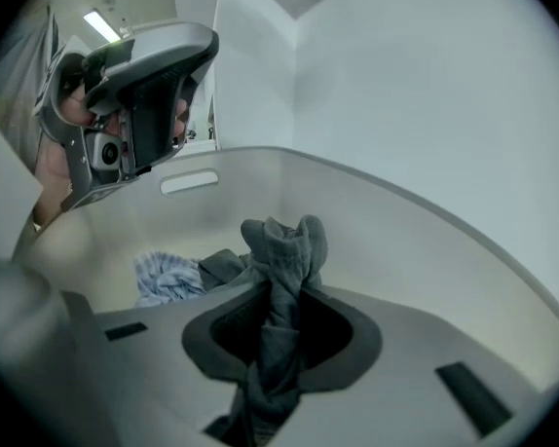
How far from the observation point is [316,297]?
0.083 m

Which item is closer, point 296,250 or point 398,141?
point 296,250

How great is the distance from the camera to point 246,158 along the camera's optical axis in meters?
0.180

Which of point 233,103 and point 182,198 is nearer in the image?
point 182,198

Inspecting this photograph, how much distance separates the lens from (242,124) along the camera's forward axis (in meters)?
0.288

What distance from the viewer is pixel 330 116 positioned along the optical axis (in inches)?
8.74

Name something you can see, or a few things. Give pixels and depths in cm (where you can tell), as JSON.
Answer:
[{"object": "white plastic basket", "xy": [430, 256]}, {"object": "crumpled dark grey garment", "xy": [287, 242], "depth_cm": 10.0}]

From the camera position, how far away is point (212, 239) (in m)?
0.225

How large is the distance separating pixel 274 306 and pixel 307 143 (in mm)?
330

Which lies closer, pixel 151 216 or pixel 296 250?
pixel 296 250

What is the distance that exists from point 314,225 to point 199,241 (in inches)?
7.57

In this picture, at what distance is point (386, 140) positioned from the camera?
6.05 inches

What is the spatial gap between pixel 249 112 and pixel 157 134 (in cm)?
26.3

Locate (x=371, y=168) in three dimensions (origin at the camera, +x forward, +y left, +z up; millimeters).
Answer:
(190, -139, 81)

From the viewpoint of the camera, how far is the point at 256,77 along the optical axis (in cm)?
23.8

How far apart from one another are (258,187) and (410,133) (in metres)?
0.213

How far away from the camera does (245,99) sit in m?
0.260

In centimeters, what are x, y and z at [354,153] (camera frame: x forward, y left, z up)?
(20.9, -12.3, 11.5)
